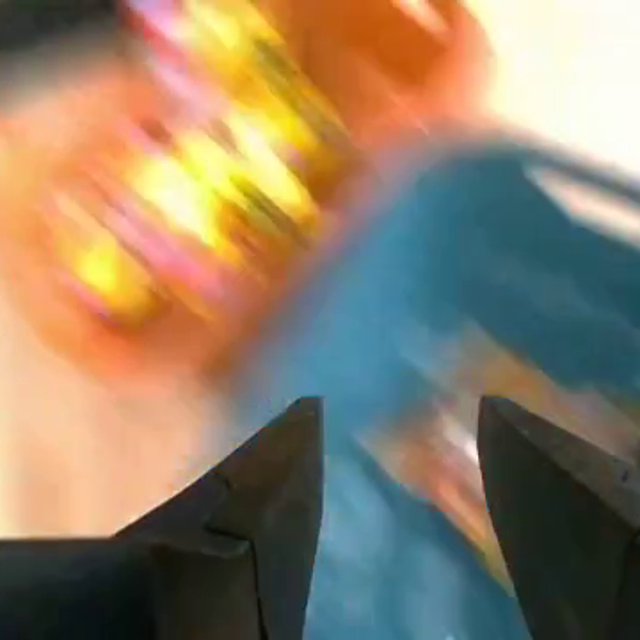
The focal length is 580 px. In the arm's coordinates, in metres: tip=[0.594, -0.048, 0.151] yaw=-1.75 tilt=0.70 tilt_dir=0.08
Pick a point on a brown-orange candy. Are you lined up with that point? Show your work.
Brown-orange candy: at (441, 452)
Going straight down, the gripper lands at: (447, 469)
Offset right in the picture: about -0.001 m
Offset up in the picture: about 0.008 m
Picture right, in the arm's axes = (cos(yaw), sin(yaw)) = (cos(-1.75), sin(-1.75)) = (-0.178, -0.984)
Picture up, in the arm's axes = (-sin(yaw), cos(yaw)) = (0.984, -0.178)
Move = offset right * picture right + offset up * picture up = -0.001 * (-0.178, -0.984) + 0.008 * (0.984, -0.178) = (0.008, 0.000) m
Target = tip + move = (0.594, -0.048) + (0.008, 0.000) = (0.602, -0.048) m
Length of the move = sqrt(0.008^2 + 0.000^2) = 0.008 m
Lined up (within 0.02 m)? 0.008 < 0.02, so yes
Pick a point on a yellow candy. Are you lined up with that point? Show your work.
Yellow candy: at (192, 196)
Going straight down, the gripper lands at: (447, 469)
Offset right in the picture: about -0.124 m
Offset up in the picture: about 0.140 m
Picture right, in the arm's axes = (cos(yaw), sin(yaw)) = (cos(-1.75), sin(-1.75)) = (-0.178, -0.984)
Picture up, in the arm's axes = (-sin(yaw), cos(yaw)) = (0.984, -0.178)
Move = offset right * picture right + offset up * picture up = -0.124 * (-0.178, -0.984) + 0.140 * (0.984, -0.178) = (0.160, 0.097) m
Target = tip + move = (0.594, -0.048) + (0.160, 0.097) = (0.754, 0.049) m
Length of the move = sqrt(0.160^2 + 0.097^2) = 0.187 m
Lined up (within 0.02 m)? 0.187 >= 0.02, so no
